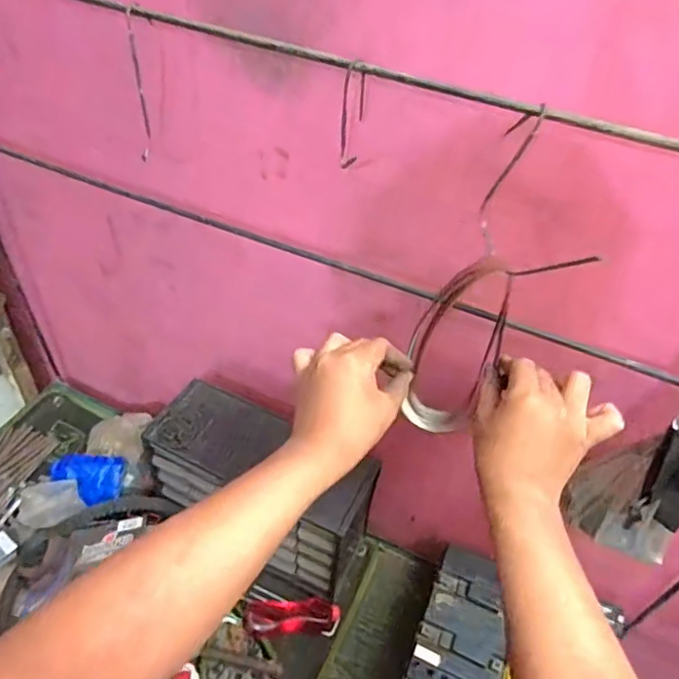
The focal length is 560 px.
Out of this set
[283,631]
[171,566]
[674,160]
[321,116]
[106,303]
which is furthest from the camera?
[106,303]

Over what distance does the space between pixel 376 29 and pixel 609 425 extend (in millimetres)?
373

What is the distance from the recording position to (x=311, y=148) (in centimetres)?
54.6

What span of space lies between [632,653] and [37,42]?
1295mm

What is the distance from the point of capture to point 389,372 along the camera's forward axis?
51.9 cm

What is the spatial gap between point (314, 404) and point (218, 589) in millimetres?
158

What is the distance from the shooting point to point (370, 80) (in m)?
0.47

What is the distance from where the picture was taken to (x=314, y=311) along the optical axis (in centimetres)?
64.9

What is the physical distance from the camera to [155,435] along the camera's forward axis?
742 mm

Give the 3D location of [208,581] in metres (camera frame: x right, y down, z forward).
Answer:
(-0.084, 0.156, 0.363)

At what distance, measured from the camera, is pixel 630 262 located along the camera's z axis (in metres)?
0.47

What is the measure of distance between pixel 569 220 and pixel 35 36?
554mm

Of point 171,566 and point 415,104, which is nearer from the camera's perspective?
point 171,566

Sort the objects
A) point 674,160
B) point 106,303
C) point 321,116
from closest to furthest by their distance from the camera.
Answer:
point 674,160
point 321,116
point 106,303

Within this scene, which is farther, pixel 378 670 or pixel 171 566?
pixel 378 670

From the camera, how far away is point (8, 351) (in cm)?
94.8

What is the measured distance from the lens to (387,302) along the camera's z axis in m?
0.62

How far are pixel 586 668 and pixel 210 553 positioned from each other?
0.813 ft

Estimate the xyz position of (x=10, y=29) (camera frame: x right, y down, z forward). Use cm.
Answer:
(-33.5, -31.5, 57.4)

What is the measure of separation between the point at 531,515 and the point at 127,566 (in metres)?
0.29

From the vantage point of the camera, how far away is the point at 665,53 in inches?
15.14

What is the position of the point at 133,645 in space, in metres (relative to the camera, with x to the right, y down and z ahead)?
(-0.119, 0.177, 0.327)

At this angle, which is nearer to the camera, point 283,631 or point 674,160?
point 674,160
